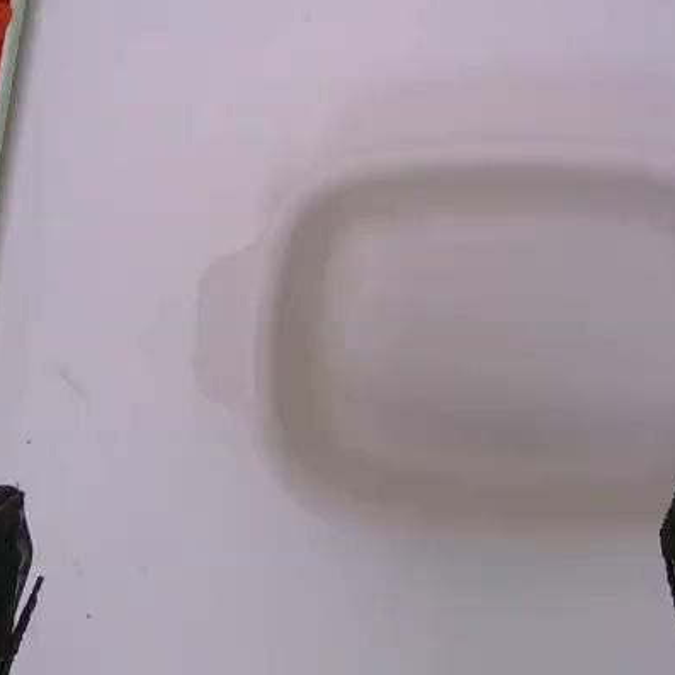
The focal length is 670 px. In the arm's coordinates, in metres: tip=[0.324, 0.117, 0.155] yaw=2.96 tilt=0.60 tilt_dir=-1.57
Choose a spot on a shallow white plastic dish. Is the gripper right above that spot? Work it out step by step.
Shallow white plastic dish: pixel (505, 334)
Going straight down, the gripper lands at: (411, 419)
Offset right in the picture ≈ 0.040 m
Offset up in the picture ≈ 0.035 m
Picture right, in the arm's axes = (cos(yaw), sin(yaw)) = (cos(2.96), sin(2.96)) = (-0.984, 0.181)
Picture up, in the arm's axes = (-sin(yaw), cos(yaw)) = (-0.181, -0.984)
Move = offset right × picture right + offset up × picture up = 0.040 × (-0.984, 0.181) + 0.035 × (-0.181, -0.984) = (-0.046, -0.027) m
Goal = tip + move = (0.324, 0.117) + (-0.046, -0.027) = (0.278, 0.090) m
Length of the move = √((-0.046)² + (-0.027)²) = 0.053 m
Lined up (within 0.02 m)? 0.053 ≥ 0.02, so no
